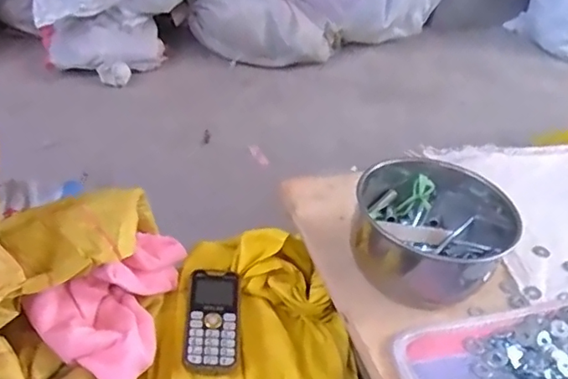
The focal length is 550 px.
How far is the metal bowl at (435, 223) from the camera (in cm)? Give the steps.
Opposite edges: (350, 232), (522, 232)
Actual size parallel to the image plane ≈ 18.8 cm
Size in pixels = 522 − 350 = 172 px
Distance from the camera = focal length × actual size / size in pixels = 550 × 18.8 / 172 = 60.1 cm
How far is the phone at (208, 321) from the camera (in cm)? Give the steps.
Opposite edges: (216, 271), (209, 374)
Actual size parallel to the image plane ≈ 11.1 cm
Size in pixels = √((216 − 209)² + (374 − 271)²) = 103 px
Distance from the camera = focal length × actual size / size in pixels = 550 × 11.1 / 103 = 59.3 cm
